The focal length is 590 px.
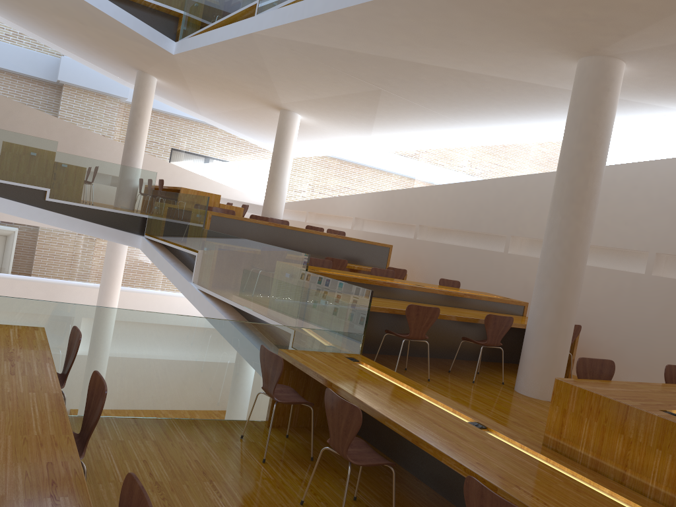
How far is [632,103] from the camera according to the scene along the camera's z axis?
22.0ft

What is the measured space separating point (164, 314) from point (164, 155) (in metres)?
11.5

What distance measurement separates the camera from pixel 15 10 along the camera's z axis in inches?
460

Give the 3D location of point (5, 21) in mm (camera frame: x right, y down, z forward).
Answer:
(-7279, -5082, 12821)

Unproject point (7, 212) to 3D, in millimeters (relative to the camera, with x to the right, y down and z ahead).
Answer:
(-5178, -636, 9175)

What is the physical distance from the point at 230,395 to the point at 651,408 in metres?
2.86

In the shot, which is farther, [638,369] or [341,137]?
[341,137]

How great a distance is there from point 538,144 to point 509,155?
0.55m

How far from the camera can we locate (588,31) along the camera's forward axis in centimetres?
495

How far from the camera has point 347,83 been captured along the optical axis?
8634 mm

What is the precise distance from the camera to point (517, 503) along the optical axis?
2416 millimetres

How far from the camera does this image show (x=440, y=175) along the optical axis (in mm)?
10314

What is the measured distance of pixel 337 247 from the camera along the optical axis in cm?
923

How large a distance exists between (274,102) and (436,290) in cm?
621

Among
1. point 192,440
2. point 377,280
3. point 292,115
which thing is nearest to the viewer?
point 192,440

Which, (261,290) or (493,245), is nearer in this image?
(261,290)

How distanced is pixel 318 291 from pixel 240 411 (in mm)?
1465

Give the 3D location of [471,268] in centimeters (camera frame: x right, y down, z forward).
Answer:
(208, 23, 915)

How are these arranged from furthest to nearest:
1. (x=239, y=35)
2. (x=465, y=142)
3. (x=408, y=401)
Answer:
1. (x=465, y=142)
2. (x=239, y=35)
3. (x=408, y=401)

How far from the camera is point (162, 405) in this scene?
167 inches

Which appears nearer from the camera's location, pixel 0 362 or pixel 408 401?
pixel 0 362

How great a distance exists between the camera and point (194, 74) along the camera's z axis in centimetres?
1108

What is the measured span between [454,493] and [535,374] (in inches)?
85.7
